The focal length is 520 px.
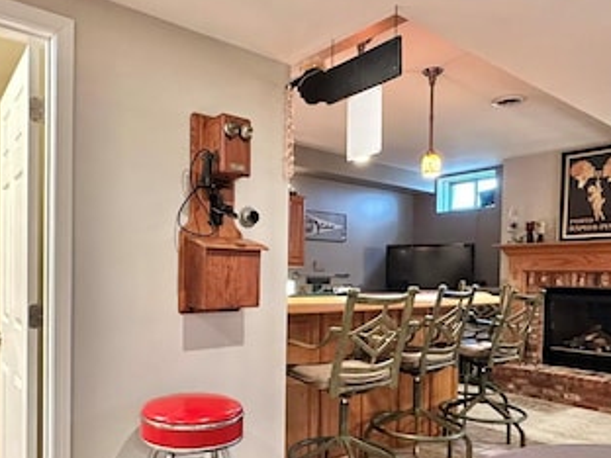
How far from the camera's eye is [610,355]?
17.4ft

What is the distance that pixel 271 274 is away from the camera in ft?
7.62

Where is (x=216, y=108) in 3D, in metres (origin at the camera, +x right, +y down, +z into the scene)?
(-0.38, -0.49, 2.20)

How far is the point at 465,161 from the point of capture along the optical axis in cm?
650

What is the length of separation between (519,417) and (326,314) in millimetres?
2308

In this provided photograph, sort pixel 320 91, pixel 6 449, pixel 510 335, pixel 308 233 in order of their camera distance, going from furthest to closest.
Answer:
pixel 308 233, pixel 510 335, pixel 320 91, pixel 6 449

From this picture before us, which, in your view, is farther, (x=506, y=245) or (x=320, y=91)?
(x=506, y=245)

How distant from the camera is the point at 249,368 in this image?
7.28ft

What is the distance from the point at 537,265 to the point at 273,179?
14.1 feet

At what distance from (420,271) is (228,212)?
5440 mm

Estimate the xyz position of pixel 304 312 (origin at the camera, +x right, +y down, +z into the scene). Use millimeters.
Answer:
(-14, 483, 2894)

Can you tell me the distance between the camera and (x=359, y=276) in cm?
742

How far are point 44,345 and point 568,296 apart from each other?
17.8 feet

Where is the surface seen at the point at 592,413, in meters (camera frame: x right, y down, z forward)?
(2.64, 1.74, 4.82)

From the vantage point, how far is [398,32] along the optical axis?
3.08 metres

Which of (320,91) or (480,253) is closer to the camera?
(320,91)

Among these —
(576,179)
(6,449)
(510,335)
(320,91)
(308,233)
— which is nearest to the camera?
(6,449)

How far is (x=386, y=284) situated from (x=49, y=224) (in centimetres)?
637

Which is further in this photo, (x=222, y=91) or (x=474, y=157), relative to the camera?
(x=474, y=157)

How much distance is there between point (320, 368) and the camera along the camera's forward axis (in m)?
2.65

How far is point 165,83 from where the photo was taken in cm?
204

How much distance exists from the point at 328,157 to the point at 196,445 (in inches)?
194

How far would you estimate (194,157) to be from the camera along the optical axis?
2.09m
